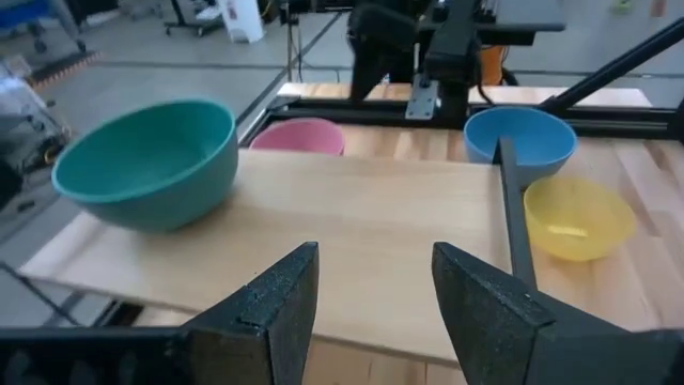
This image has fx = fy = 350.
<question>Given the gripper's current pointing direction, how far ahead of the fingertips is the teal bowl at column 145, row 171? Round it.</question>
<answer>Around 24 centimetres</answer>
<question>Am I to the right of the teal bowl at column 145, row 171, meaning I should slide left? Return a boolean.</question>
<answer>True</answer>
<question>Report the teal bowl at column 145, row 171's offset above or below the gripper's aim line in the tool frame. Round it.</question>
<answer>Down: 4 centimetres</answer>
